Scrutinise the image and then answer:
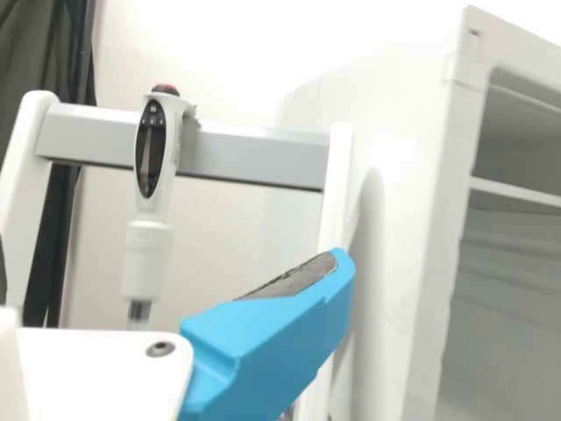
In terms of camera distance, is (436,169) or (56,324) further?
(56,324)

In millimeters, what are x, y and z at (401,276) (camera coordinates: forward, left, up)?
(297, -91, -52)

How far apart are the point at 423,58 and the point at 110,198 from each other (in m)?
0.977

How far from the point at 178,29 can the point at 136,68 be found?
0.545ft

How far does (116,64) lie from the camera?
1094mm

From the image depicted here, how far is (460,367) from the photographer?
1.890 ft

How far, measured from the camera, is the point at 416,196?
292 mm

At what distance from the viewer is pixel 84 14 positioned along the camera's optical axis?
1.033 m

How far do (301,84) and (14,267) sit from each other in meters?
0.385

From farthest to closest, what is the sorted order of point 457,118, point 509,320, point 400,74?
1. point 509,320
2. point 400,74
3. point 457,118

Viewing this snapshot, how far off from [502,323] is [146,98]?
0.522m

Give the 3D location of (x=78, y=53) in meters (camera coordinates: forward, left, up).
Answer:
(1.033, 0.549, 0.421)

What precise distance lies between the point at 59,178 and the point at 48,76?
0.261 meters

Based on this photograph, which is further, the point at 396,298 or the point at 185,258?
the point at 185,258

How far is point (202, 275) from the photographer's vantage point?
1.085 m

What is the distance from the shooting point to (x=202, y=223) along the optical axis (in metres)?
1.099

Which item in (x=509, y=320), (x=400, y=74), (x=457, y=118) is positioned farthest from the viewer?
(x=509, y=320)

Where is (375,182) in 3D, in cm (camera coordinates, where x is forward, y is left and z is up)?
(33.9, -8.1, 2.4)

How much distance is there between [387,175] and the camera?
1.068 feet

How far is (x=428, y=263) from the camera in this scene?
0.926ft

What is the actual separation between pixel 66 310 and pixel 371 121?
42.35 inches

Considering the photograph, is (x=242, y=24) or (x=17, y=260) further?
(x=242, y=24)

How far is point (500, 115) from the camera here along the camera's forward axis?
39.6 centimetres
